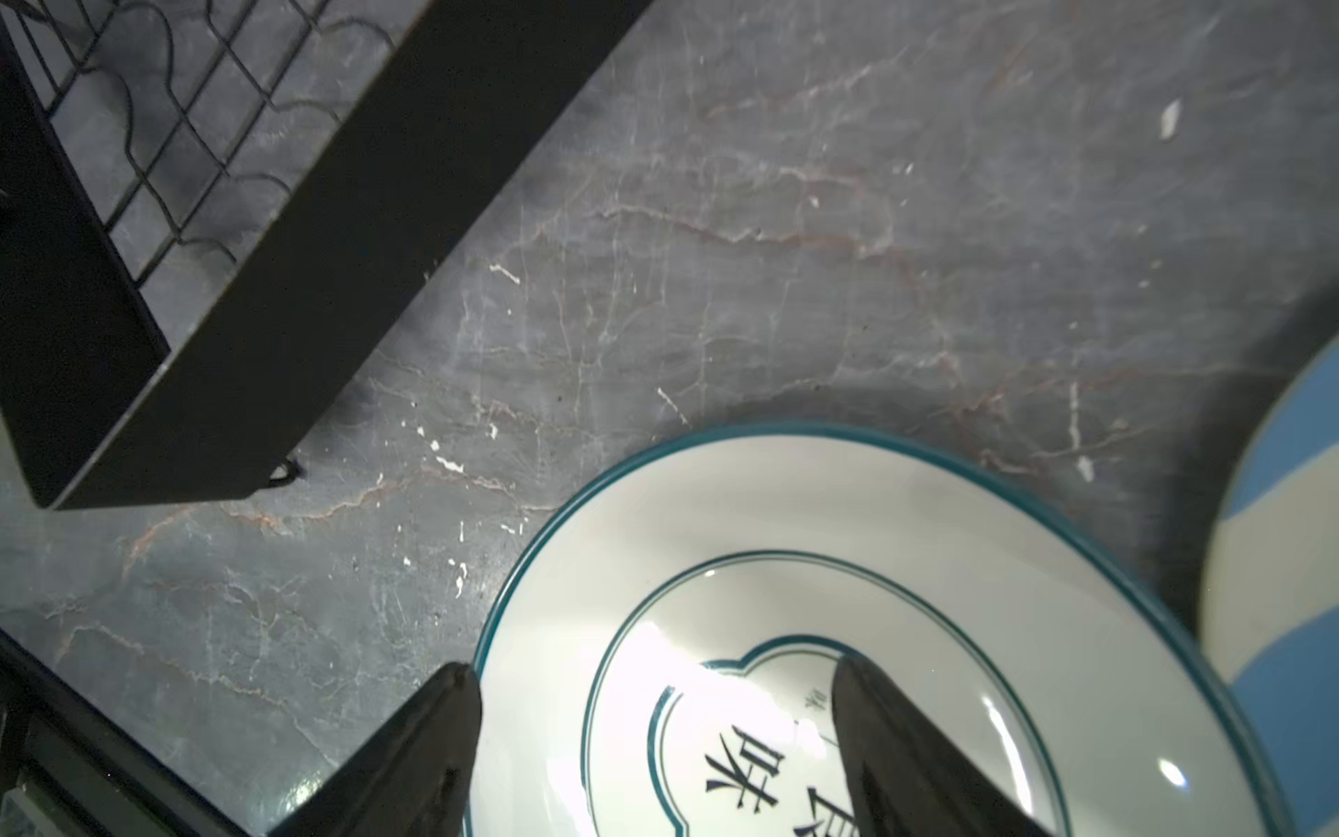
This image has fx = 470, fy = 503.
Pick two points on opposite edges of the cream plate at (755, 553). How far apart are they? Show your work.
Physical span ≈ 17.7 cm
Edges: (485, 631), (1180, 631)
Apparent span = 1180 - 485 = 695 px
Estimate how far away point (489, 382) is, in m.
0.182
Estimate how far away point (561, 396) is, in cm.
17.2
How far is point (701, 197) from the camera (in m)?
0.161
